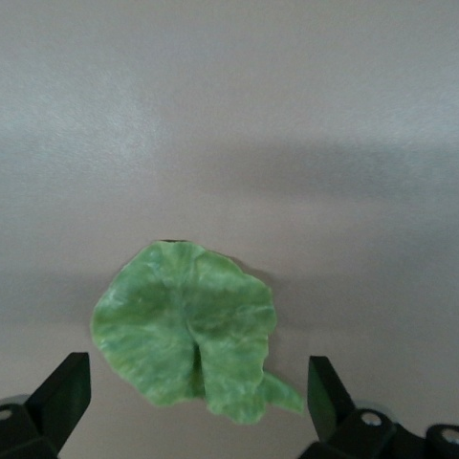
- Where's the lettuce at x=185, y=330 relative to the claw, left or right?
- left
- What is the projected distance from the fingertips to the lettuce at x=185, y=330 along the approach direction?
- approximately 7.4 centimeters
